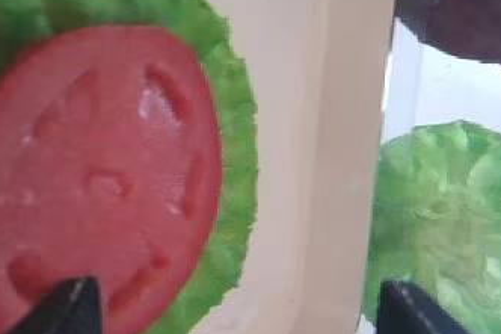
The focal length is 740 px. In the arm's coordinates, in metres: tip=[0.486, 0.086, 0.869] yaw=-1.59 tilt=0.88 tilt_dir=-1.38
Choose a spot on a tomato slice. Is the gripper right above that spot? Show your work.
Tomato slice: pixel (83, 180)
Where the gripper would land: (27, 235)
Offset right in the image ≈ 0.016 m
Offset up in the image ≈ 0.008 m
Image right, in the arm's axes = (cos(yaw), sin(yaw)) = (cos(-1.59), sin(-1.59)) = (-0.019, -1.000)
Image up, in the arm's axes = (-sin(yaw), cos(yaw)) = (1.000, -0.019)
Move = offset right * image right + offset up * image up = 0.016 * (-0.019, -1.000) + 0.008 * (1.000, -0.019) = (0.008, -0.016) m
Goal = tip + move = (0.486, 0.086) + (0.008, -0.016) = (0.494, 0.070) m
Distance to move = sqrt(0.008^2 + (-0.016)^2) = 0.018 m
Lined up (within 0.02 m)? 0.018 < 0.02, so yes
